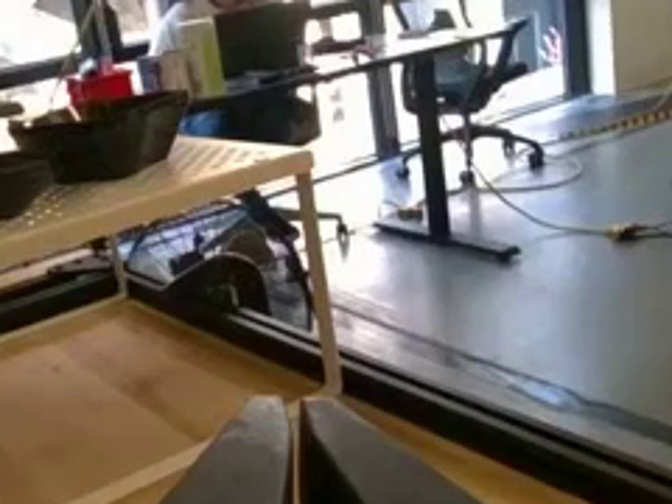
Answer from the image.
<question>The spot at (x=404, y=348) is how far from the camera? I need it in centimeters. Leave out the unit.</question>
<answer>269.0</answer>
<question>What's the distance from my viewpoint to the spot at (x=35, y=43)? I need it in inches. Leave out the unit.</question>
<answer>135.9</answer>
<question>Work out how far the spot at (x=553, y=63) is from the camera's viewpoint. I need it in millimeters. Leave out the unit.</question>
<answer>5122</answer>
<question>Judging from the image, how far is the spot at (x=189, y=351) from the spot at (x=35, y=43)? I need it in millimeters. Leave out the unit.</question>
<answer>3121</answer>
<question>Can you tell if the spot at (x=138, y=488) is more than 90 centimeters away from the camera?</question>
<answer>No</answer>
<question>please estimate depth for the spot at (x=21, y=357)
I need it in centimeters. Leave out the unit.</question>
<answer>69.1</answer>
